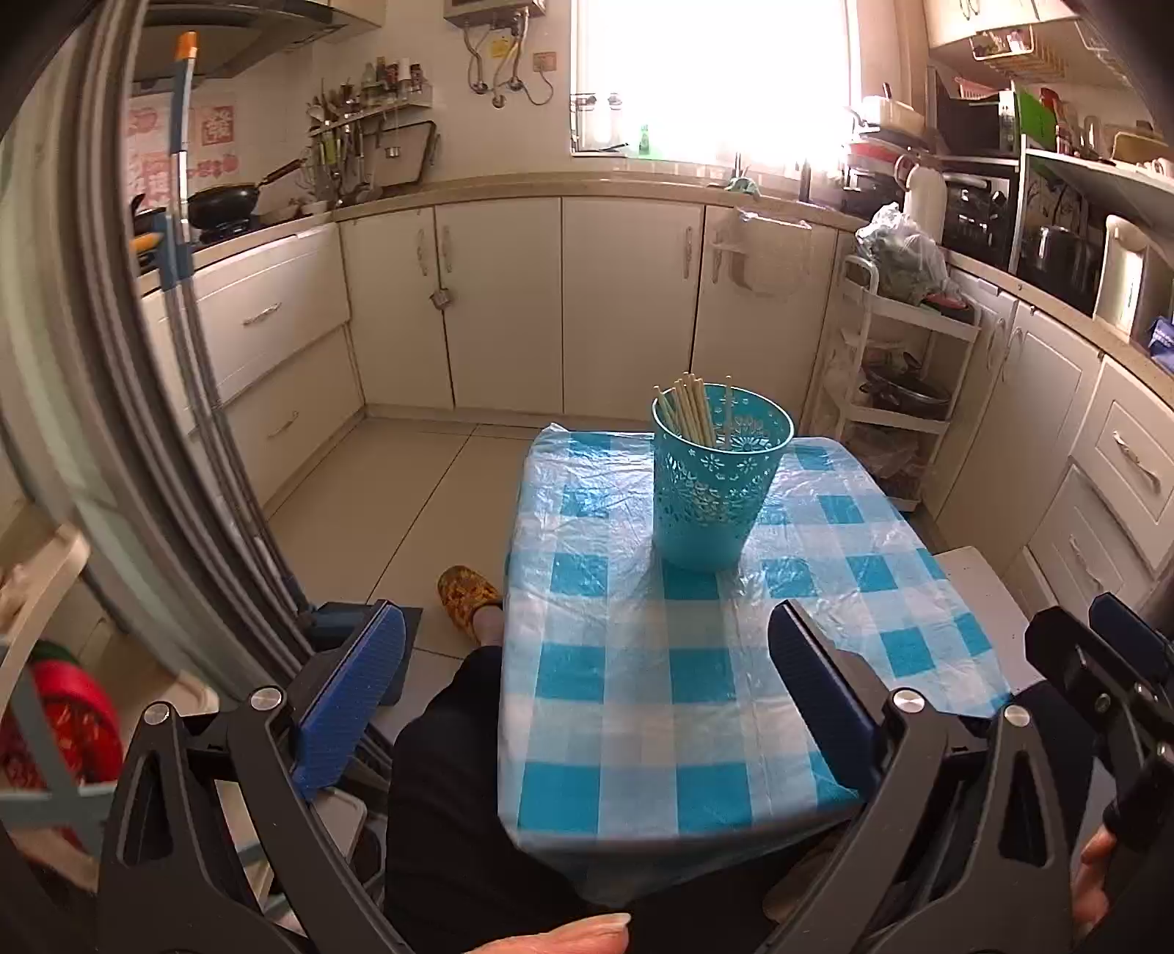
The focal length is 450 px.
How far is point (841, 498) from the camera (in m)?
0.538
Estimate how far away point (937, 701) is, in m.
0.284
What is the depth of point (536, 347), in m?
1.282
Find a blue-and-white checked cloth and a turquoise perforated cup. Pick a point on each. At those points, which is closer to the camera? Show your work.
Blue-and-white checked cloth: pixel (624, 698), depth ≈ 33.4 cm
Turquoise perforated cup: pixel (716, 489), depth ≈ 37.2 cm
Compare the depths: 33.4 < 37.2
Answer: blue-and-white checked cloth
